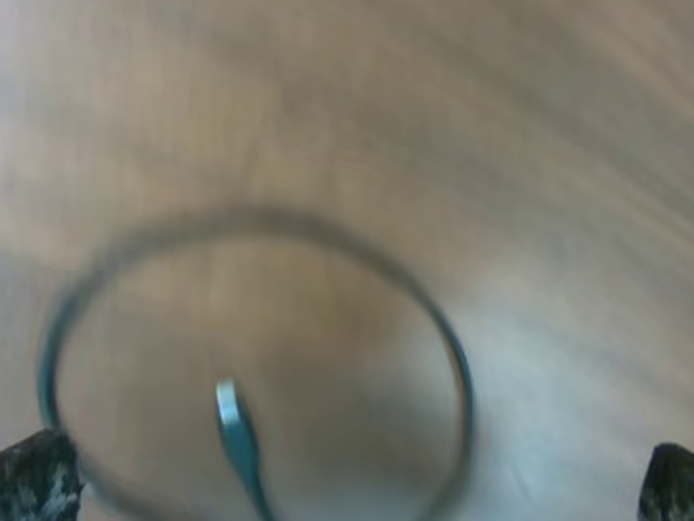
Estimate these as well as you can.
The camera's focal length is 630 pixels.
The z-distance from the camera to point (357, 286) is 0.279 metres.
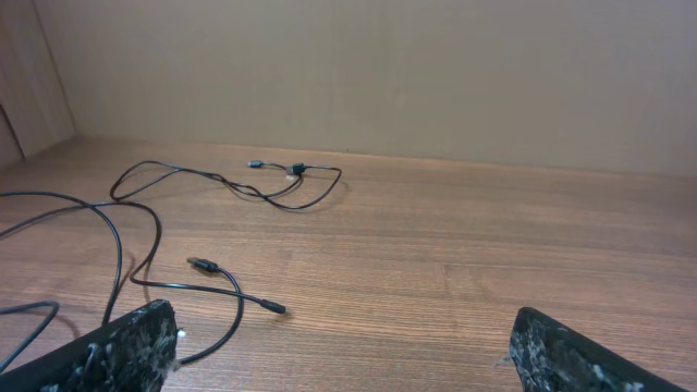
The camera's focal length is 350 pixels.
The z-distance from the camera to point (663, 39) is 0.500 metres.
